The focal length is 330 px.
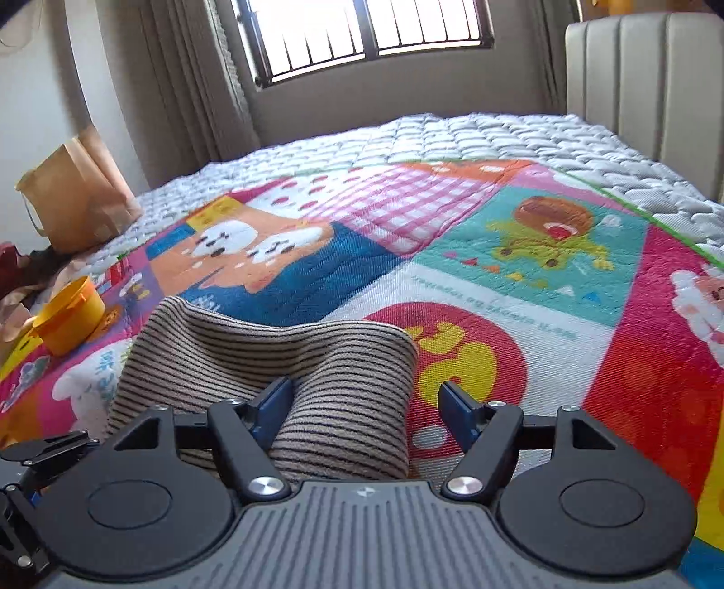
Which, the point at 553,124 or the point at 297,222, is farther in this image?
the point at 553,124

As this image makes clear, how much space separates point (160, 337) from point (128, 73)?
2270 millimetres

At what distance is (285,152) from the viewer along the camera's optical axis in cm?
99.9

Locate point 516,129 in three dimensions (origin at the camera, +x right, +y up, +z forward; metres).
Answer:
(0.361, 0.423, 0.674)

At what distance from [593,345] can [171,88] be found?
2.427 m

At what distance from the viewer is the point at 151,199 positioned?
1092 millimetres

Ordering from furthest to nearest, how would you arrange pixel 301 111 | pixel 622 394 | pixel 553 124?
1. pixel 301 111
2. pixel 553 124
3. pixel 622 394

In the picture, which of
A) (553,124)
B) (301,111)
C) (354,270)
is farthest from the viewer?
(301,111)

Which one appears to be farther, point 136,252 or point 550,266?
point 136,252

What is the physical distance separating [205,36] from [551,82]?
6.455 ft

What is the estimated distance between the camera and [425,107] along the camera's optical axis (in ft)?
5.331

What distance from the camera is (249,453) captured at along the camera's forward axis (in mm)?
67

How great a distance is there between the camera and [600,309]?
19.8cm

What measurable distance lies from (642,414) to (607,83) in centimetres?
85.7

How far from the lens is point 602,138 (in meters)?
0.543

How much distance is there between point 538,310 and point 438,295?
7.8cm

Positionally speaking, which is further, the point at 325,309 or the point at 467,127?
the point at 467,127

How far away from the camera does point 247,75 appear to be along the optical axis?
1.603 meters

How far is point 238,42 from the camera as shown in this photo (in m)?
1.456

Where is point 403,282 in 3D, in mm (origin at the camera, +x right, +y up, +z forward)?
(32, 19, 285)

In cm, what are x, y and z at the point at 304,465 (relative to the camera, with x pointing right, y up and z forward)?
(-1.9, -4.9, 9.4)

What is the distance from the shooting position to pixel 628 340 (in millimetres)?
169

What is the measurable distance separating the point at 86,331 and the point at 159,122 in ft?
6.587
